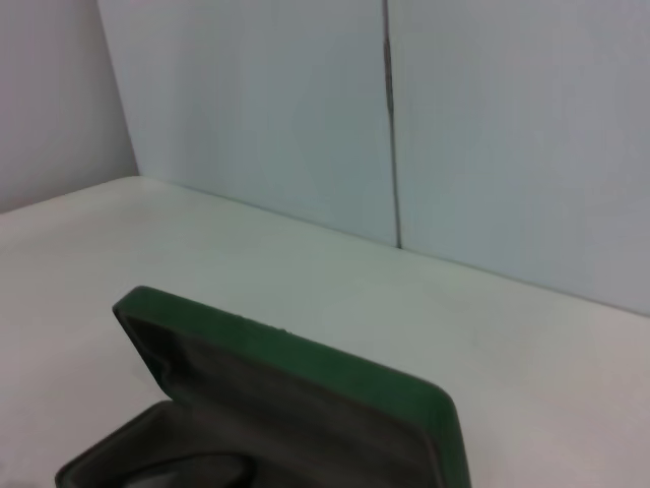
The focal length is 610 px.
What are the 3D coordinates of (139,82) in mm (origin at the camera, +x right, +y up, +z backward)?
(-186, 158, -600)

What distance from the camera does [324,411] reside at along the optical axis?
0.211m

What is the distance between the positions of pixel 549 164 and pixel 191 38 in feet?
1.066

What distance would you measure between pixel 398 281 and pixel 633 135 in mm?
165

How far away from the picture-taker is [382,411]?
184 mm

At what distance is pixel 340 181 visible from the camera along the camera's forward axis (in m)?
0.463

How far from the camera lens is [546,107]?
1.083ft

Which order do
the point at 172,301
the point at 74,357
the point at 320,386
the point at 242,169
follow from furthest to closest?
the point at 242,169 > the point at 74,357 > the point at 172,301 > the point at 320,386

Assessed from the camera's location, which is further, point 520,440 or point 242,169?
point 242,169

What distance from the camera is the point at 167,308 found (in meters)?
0.250

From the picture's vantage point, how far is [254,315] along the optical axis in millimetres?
382

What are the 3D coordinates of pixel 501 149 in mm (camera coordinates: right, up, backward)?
(98, 56, -359)

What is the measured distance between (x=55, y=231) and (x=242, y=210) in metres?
0.163

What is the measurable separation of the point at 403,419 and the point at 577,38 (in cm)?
22.1

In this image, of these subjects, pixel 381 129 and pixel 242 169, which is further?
pixel 242 169

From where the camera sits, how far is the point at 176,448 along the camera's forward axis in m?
0.273

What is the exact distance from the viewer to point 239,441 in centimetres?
26.8
